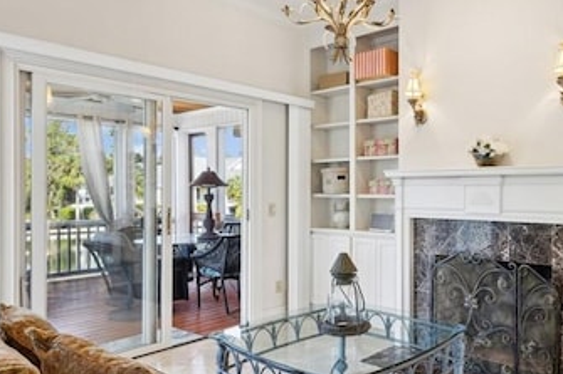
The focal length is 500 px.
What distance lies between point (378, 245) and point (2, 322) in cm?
291

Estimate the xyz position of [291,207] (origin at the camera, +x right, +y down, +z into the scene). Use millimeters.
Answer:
(129, 195, 4868)

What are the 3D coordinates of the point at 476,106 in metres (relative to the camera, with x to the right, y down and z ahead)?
(1.43, -0.59, 3.49)

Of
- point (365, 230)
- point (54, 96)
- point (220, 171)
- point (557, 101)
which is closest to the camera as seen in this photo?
point (557, 101)

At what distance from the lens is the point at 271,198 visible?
4808 millimetres

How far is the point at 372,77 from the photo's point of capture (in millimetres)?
4363

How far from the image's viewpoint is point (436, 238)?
11.9ft

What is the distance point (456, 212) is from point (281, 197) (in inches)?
74.1

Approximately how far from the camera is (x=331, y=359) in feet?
7.73

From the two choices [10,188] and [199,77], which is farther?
[199,77]

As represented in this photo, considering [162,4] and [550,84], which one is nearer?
[550,84]

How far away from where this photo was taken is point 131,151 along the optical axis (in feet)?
13.4

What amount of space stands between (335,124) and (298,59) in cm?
78

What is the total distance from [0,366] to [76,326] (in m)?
2.98

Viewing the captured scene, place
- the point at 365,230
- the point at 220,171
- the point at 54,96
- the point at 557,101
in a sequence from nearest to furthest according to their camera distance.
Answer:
the point at 557,101 → the point at 54,96 → the point at 365,230 → the point at 220,171

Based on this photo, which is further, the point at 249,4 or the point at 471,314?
the point at 249,4

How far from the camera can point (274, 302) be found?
4.79 metres

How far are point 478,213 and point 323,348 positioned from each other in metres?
1.53

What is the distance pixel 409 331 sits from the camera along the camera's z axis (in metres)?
2.74

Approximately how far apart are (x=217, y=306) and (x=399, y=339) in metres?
3.26

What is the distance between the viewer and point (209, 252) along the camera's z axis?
18.0 ft

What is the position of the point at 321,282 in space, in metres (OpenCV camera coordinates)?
(0.41, 0.92, 4.81)

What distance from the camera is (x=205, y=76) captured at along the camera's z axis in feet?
14.1
